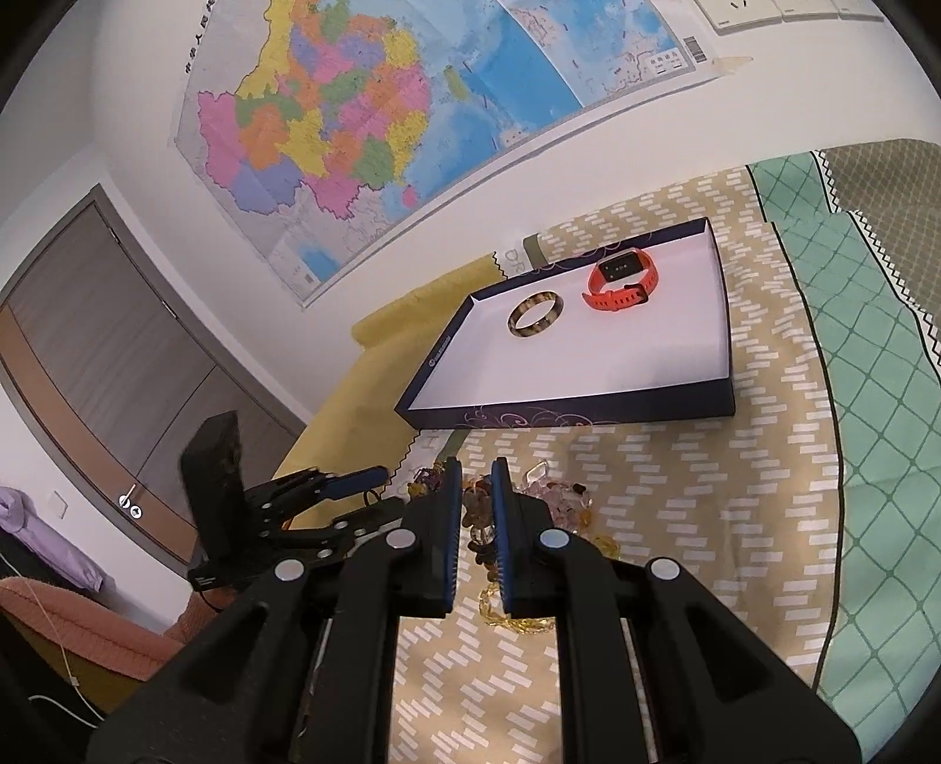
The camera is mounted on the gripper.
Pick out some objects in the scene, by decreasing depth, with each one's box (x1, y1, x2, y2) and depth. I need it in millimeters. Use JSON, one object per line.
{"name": "brown striped bangle", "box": [508, 291, 564, 337], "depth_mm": 338}
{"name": "red smartwatch", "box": [582, 248, 659, 311], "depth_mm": 301}
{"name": "shallow box", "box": [396, 218, 735, 429], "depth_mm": 222}
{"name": "gold chain bracelet", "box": [479, 535, 619, 634], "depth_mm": 162}

